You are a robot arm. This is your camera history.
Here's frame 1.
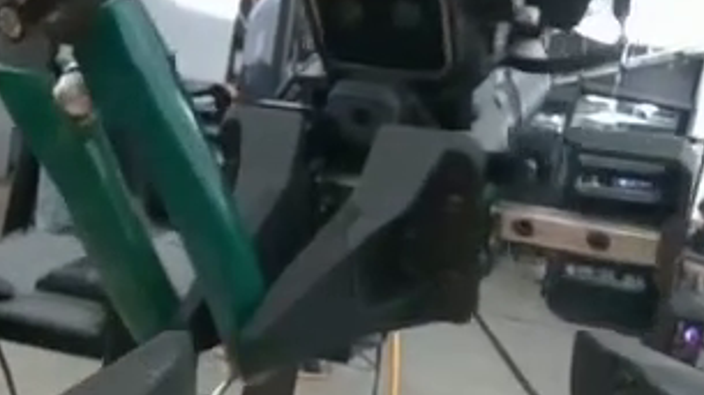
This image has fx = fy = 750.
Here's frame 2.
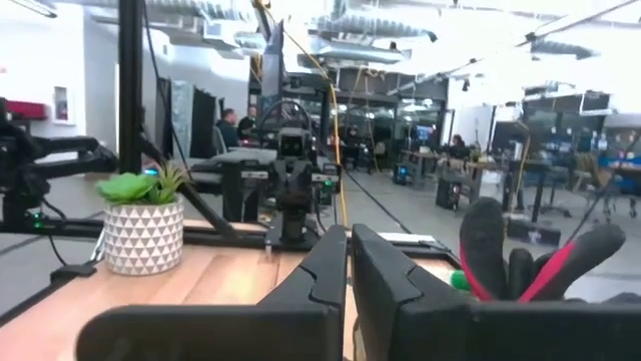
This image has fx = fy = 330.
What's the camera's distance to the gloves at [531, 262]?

Close to 21.8 cm.

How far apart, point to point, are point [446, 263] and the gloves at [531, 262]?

56.4 cm

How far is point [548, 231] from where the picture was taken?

The depth is 376.6 cm.

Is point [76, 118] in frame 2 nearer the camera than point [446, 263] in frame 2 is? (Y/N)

N.

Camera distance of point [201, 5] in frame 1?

Close to 528.2 cm.

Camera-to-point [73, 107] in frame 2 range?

That's 489.2 cm.

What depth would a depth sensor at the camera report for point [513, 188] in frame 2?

The camera is 433.5 cm from point [513, 188] in frame 2.

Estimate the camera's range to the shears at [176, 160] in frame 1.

About 16.0 cm from the camera.

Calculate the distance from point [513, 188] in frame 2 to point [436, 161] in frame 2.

That's roughly 176.9 cm.

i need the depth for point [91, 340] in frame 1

Its depth is about 112.3 cm.

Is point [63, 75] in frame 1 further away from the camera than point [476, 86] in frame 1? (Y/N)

N.

